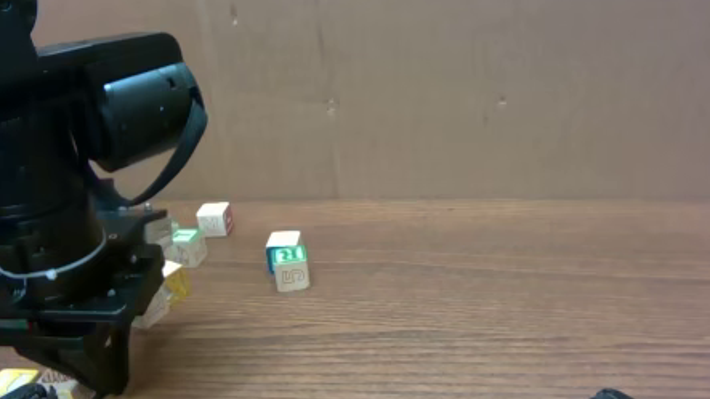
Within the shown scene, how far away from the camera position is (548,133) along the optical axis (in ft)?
1.905

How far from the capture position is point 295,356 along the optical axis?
38.6 cm

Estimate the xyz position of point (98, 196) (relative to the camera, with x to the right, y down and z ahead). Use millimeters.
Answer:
(-169, -2, 336)

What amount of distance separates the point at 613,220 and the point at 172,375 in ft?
1.477

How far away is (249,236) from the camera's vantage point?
0.581m

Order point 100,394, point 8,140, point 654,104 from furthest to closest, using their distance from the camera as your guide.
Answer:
point 654,104 > point 100,394 > point 8,140

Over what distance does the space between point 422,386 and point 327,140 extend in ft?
1.167

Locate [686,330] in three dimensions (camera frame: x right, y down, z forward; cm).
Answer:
(24.1, 9.6, 38.1)

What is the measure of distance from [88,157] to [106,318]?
87 millimetres

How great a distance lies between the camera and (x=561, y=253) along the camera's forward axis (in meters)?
0.492

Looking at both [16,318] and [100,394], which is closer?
[16,318]

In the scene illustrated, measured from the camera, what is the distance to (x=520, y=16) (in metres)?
0.539

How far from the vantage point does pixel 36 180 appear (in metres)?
0.248

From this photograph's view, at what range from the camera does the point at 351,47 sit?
1.908ft

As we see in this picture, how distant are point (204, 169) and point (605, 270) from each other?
0.485 metres

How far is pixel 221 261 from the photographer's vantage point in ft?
1.739

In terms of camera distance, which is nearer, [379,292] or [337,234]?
[379,292]

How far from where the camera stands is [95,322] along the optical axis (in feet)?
0.932

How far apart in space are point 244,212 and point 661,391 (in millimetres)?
471

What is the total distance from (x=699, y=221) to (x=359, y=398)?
1.331ft

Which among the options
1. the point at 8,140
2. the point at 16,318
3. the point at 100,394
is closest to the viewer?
the point at 8,140

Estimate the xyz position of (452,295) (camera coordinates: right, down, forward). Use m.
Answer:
(0.083, 0.082, 0.444)
